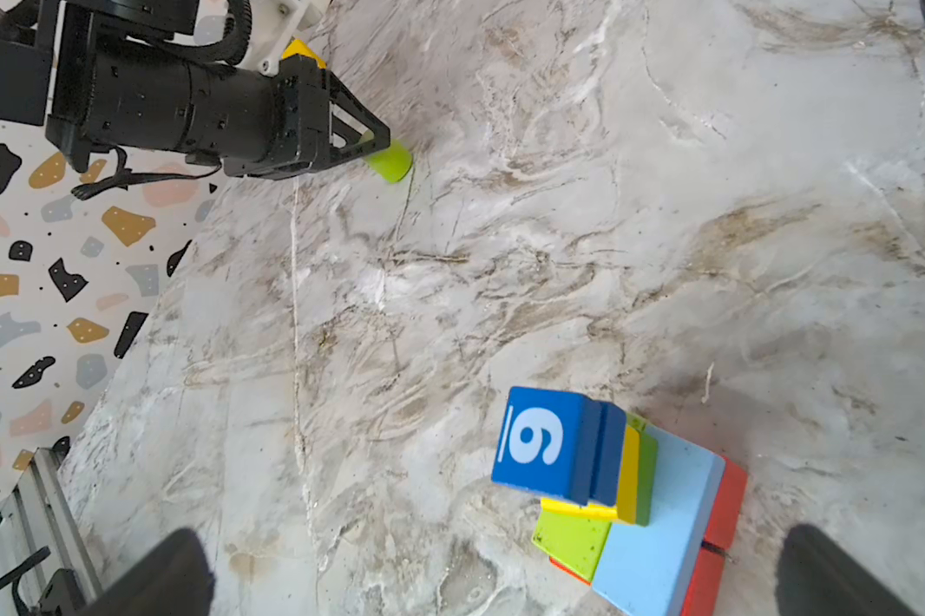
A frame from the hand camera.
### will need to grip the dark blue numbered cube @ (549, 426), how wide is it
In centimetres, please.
About 3.2 cm.

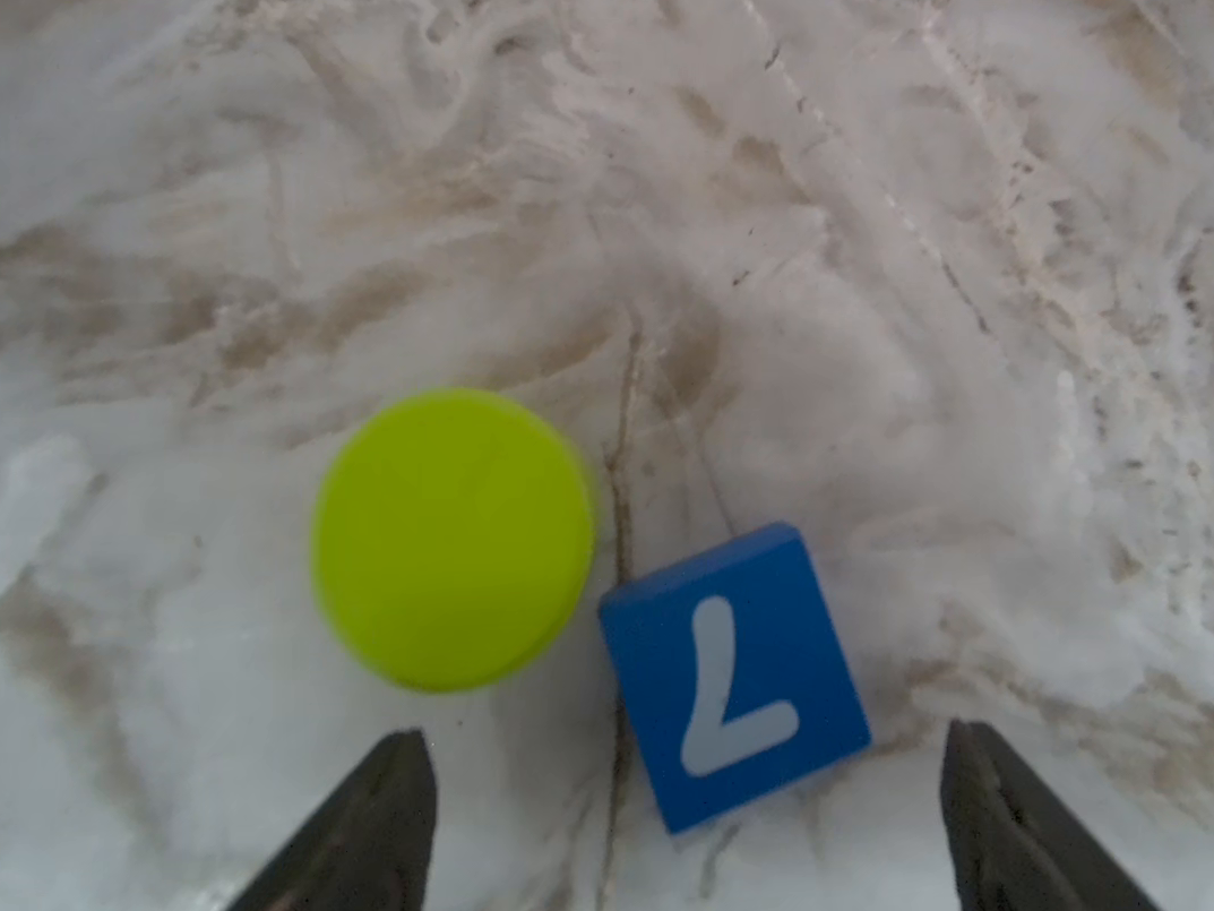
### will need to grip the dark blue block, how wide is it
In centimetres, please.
About 3.0 cm.

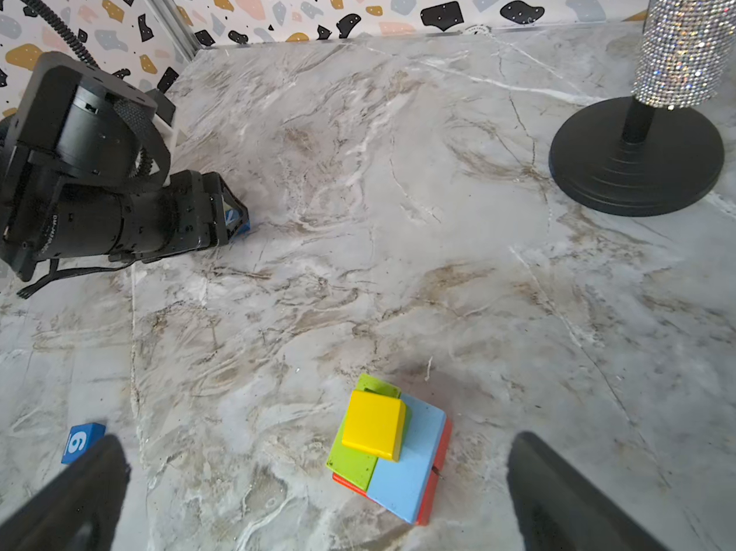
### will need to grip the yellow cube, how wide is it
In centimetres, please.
About 3.3 cm.

